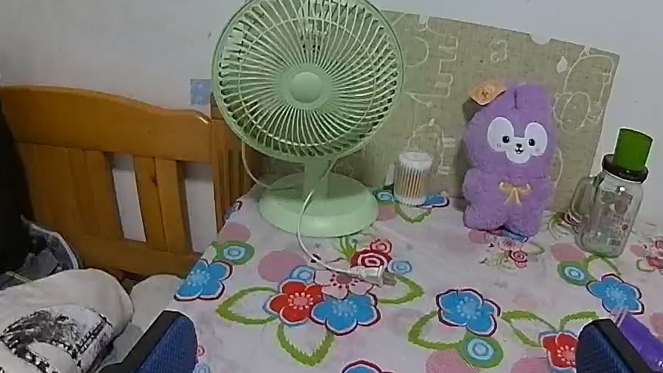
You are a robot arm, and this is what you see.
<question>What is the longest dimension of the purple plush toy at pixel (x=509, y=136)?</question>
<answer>The longest side of the purple plush toy at pixel (x=509, y=136) is approximately 21 cm.</answer>
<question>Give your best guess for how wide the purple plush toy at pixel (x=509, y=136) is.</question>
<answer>From the image, the width of the purple plush toy at pixel (x=509, y=136) is estimated at 12 cm.</answer>
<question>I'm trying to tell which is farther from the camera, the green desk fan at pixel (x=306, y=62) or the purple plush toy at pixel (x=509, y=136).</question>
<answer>Seen from the camera, of the green desk fan at pixel (x=306, y=62) and the purple plush toy at pixel (x=509, y=136) the further one is the purple plush toy.</answer>
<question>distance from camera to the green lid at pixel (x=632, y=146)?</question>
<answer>From the viewpoint of this photo, the green lid at pixel (x=632, y=146) is 57 cm away.</answer>
